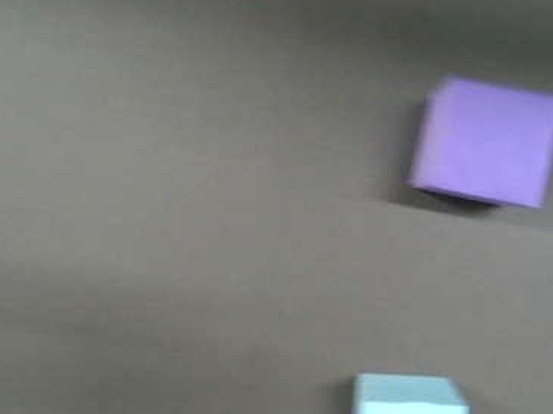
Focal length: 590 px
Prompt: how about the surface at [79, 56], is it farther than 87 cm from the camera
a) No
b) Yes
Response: a) No

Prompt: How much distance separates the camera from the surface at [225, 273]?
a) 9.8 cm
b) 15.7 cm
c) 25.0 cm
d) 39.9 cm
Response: d) 39.9 cm

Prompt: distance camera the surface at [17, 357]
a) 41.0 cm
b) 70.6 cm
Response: a) 41.0 cm

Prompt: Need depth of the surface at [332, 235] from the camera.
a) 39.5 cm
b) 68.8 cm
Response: a) 39.5 cm

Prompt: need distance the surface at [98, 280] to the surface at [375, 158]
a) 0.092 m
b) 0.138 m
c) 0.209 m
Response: c) 0.209 m

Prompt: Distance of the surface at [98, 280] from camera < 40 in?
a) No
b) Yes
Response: b) Yes

